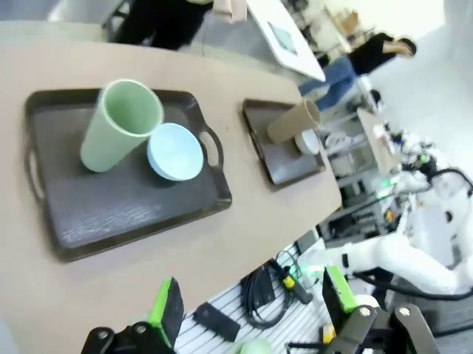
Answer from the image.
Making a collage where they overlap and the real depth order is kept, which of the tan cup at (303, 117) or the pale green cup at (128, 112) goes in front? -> The pale green cup.
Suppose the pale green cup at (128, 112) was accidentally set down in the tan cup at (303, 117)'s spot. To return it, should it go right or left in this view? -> Left.
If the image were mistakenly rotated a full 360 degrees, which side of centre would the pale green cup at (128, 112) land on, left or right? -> Left.
